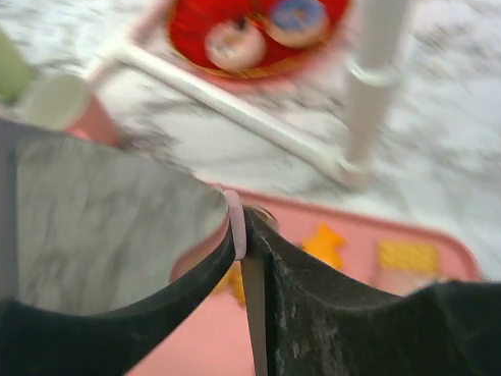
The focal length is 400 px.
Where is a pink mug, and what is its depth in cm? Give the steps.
Location: (60, 103)
Opposite edges: (26, 92), (107, 115)
Size in the image = √((107 − 26)² + (115 − 92)²) = 84 px
Real size ≈ 9.4 cm
Depth = focal length × real size / size in the image = 400 × 9.4 / 84 = 44.8 cm
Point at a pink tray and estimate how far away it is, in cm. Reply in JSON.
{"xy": [201, 368], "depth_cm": 35.6}
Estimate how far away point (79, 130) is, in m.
0.419
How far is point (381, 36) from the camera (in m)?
0.217
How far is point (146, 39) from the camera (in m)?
0.582
